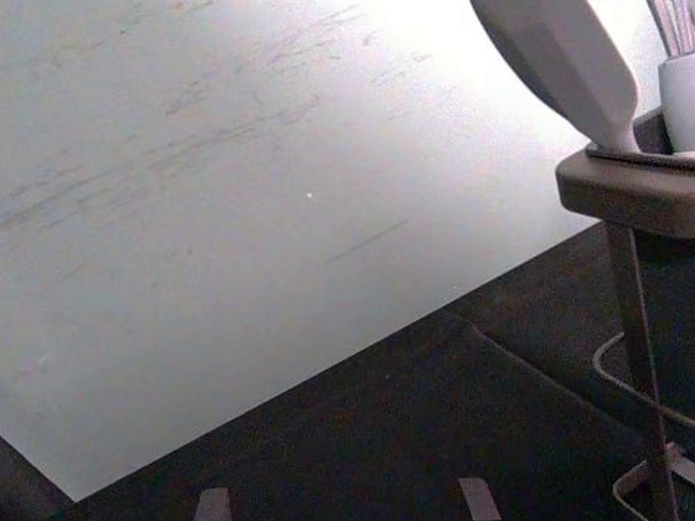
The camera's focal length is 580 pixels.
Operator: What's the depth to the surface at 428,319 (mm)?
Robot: 445 mm.
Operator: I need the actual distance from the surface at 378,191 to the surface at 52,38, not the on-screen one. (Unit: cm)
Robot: 39.4 cm.
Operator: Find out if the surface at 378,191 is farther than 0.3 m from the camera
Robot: Yes.
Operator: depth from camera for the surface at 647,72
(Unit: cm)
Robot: 83.6 cm.
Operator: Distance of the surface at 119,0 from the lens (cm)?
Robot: 56.9 cm.
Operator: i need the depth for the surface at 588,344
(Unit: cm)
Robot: 35.5 cm.
